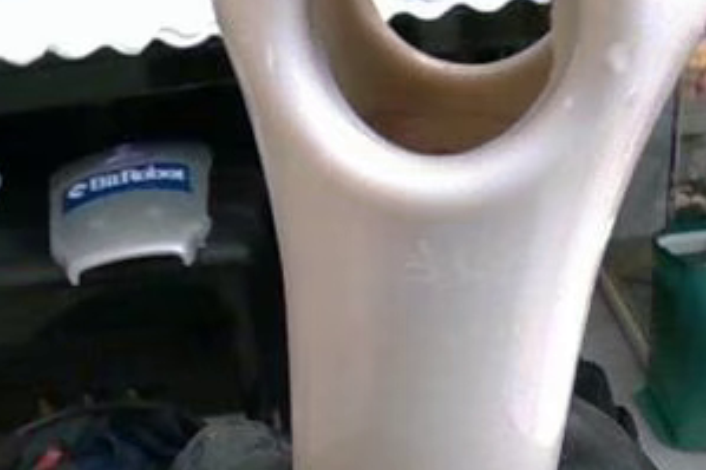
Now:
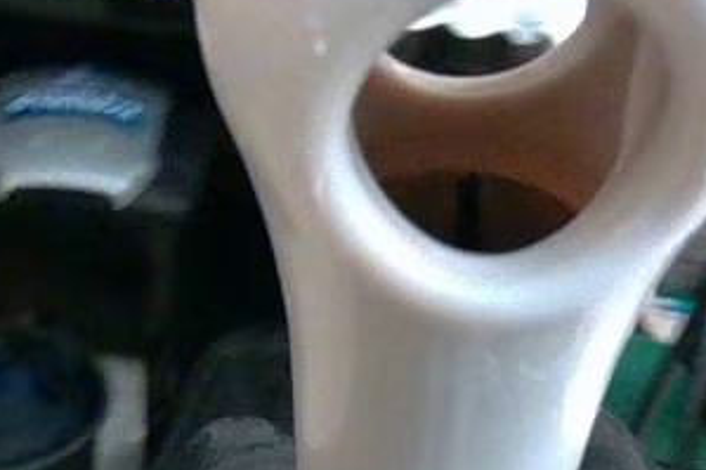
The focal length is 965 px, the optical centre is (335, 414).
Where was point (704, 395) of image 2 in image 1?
out of view
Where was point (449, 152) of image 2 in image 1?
moved
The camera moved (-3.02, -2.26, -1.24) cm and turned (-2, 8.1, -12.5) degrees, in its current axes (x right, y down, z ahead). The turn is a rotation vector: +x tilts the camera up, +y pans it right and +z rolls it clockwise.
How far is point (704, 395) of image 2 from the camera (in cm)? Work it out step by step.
Match in image 1: out of view, so can't triangulate
Depth ~ 91.6 cm
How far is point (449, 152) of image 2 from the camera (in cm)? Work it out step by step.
Match in image 1: it moved, so can't triangulate
Depth ~ 6.8 cm
